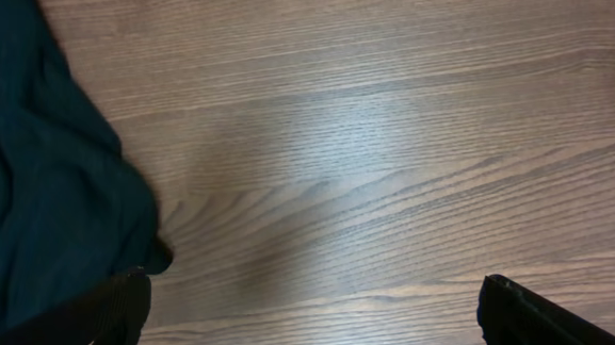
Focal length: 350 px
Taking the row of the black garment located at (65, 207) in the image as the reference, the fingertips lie below it.
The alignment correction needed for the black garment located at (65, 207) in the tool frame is 22.7 centimetres left and 9.8 centimetres down.
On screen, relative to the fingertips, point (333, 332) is lower.
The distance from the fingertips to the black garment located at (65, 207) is 31.1 centimetres.
